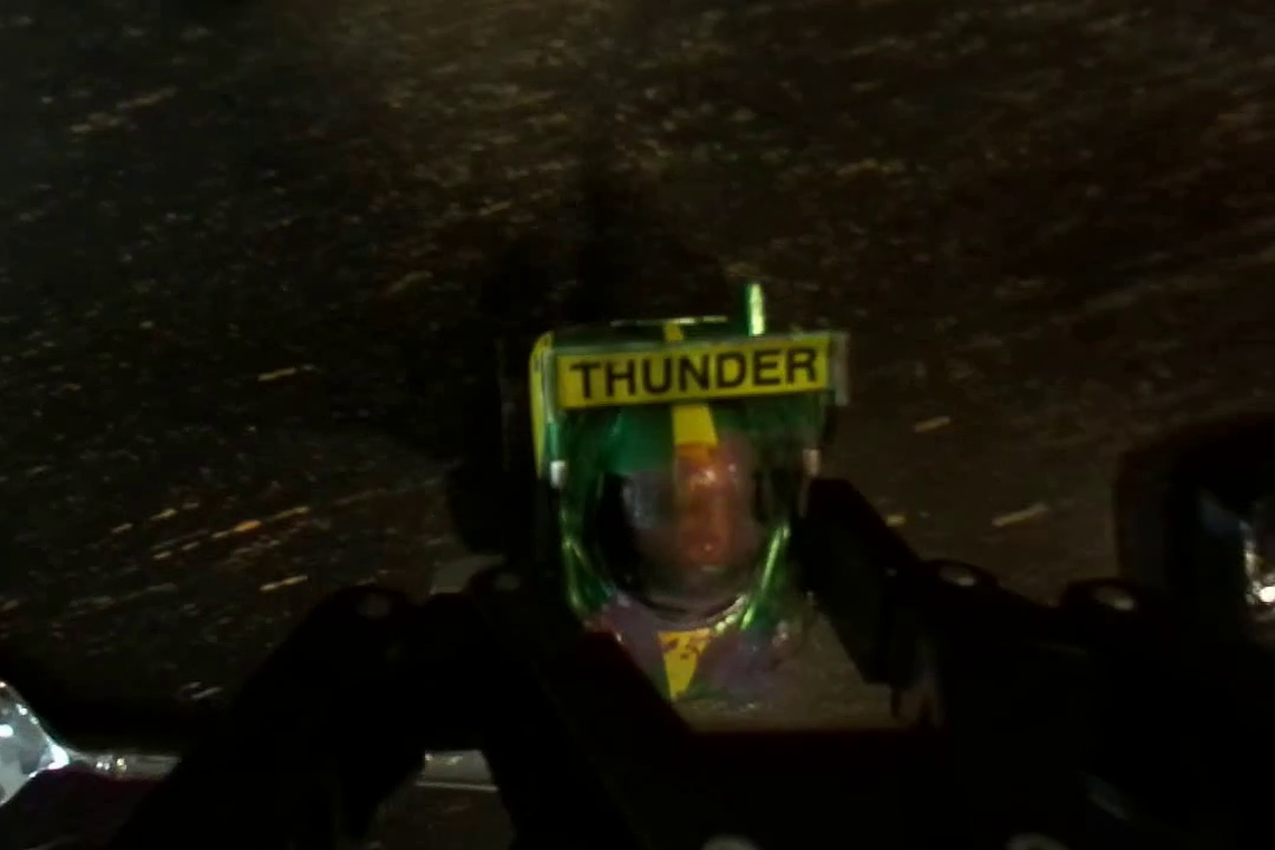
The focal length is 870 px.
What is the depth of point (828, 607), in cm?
15.7
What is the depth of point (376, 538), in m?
0.205
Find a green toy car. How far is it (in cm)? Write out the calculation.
Location: (679, 403)
Opposite edges: (687, 319), (697, 697)
Span in the image = √((697 - 687)² + (697 - 319)²) = 378 px
Actual span ≈ 7.1 cm
Depth = focal length × actual span / span in the image = 870 × 7.1 / 378 = 16.3 cm
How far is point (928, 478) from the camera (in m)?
0.223
